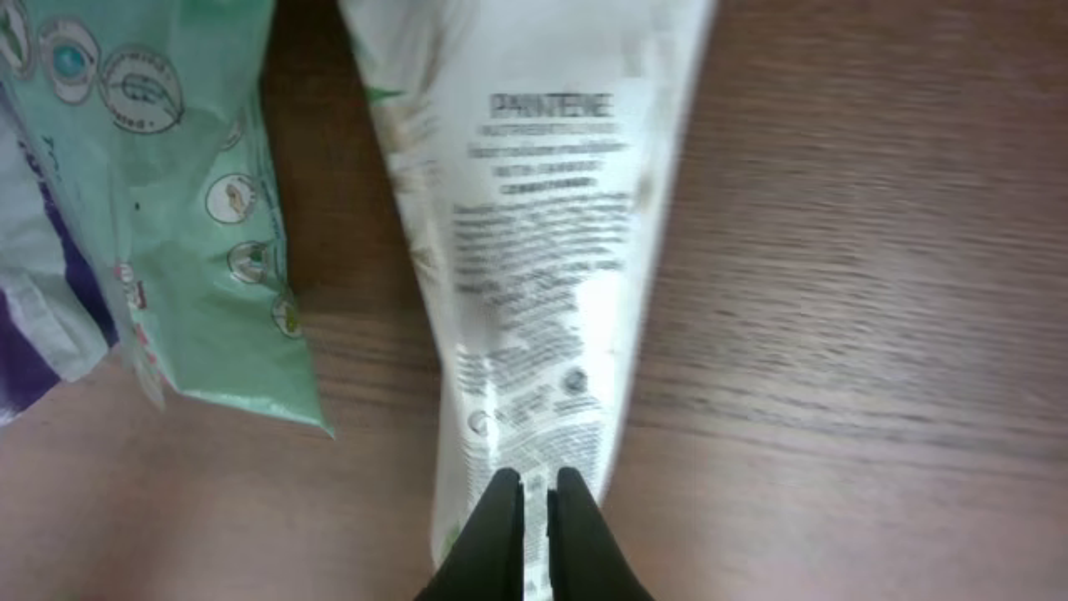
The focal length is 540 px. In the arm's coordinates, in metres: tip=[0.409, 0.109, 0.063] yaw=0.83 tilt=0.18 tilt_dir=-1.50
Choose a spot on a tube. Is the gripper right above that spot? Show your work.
Tube: at (531, 92)
Spot straight below the gripper: (554, 334)
Error right in the picture ~ -0.007 m
Error up in the picture ~ 0.058 m
Picture right, in the arm's axes = (cos(yaw), sin(yaw)) = (cos(0.83), sin(0.83)) = (0.675, 0.738)
Picture up, in the arm's axes = (-sin(yaw), cos(yaw)) = (-0.738, 0.675)
Move = error right * picture right + error up * picture up = -0.007 * (0.675, 0.738) + 0.058 * (-0.738, 0.675) = (-0.048, 0.034) m
Goal = tip + move = (0.409, 0.109) + (-0.048, 0.034) = (0.361, 0.143) m
Distance to move = sqrt((-0.048)**2 + 0.034**2) = 0.059 m
Lined up (within 0.02 m)? 0.059 >= 0.02, so no
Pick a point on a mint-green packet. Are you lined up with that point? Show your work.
Mint-green packet: at (130, 74)
Spot straight below the gripper: (554, 334)
Error right in the picture ~ -0.074 m
Error up in the picture ~ 0.064 m
Picture right, in the arm's axes = (cos(yaw), sin(yaw)) = (cos(0.83), sin(0.83)) = (0.675, 0.738)
Picture up, in the arm's axes = (-sin(yaw), cos(yaw)) = (-0.738, 0.675)
Move = error right * picture right + error up * picture up = -0.074 * (0.675, 0.738) + 0.064 * (-0.738, 0.675) = (-0.097, -0.011) m
Goal = tip + move = (0.409, 0.109) + (-0.097, -0.011) = (0.312, 0.098) m
Distance to move = sqrt((-0.097)**2 + (-0.011)**2) = 0.098 m
Lined up (within 0.02 m)? 0.098 >= 0.02, so no
